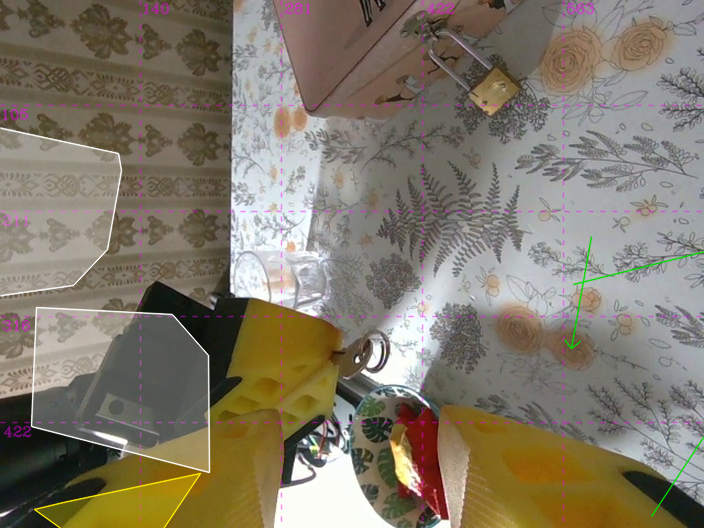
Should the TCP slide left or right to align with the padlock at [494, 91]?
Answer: right
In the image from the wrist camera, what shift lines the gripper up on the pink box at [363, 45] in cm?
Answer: 0.7 cm right, 8.4 cm up
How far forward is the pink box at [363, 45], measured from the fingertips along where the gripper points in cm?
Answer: 28.0 cm
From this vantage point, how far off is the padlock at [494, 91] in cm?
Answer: 31.0 cm
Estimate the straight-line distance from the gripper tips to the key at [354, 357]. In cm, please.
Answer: 8.4 cm
